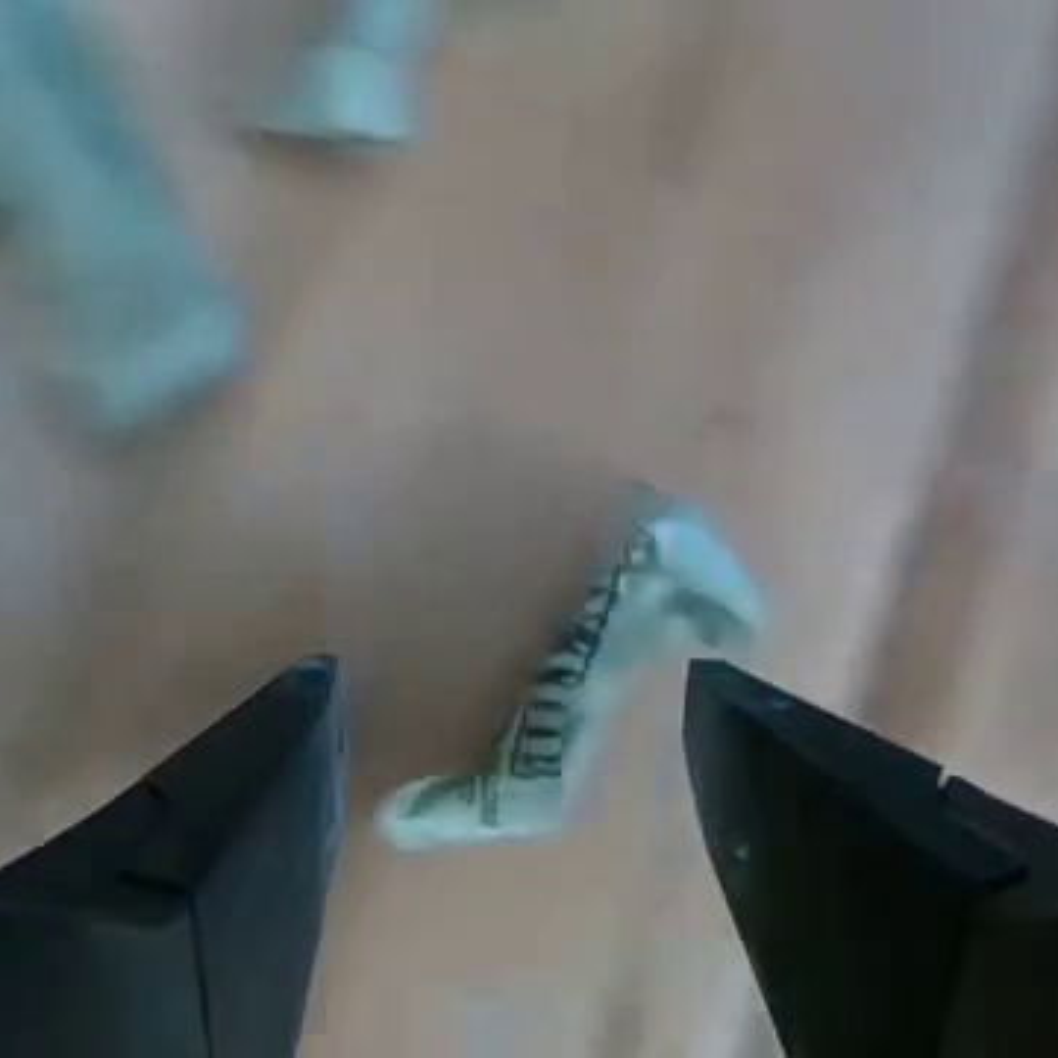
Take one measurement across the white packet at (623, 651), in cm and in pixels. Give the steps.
Actual size ≈ 5.1 cm
Endpoints: (464, 843), (718, 539)
Size in the image = √((718 - 464)² + (843 - 539)²) = 396 px
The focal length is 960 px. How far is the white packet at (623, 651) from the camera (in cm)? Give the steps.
Depth = focal length · actual size / size in the image = 960 · 5.1 / 396 = 12.4 cm
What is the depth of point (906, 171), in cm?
14.4
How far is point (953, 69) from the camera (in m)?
0.149
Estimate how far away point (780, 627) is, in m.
0.128
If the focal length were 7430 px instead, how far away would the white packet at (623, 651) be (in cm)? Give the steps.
Depth = focal length · actual size / size in the image = 7430 · 5.1 / 396 = 95.7 cm
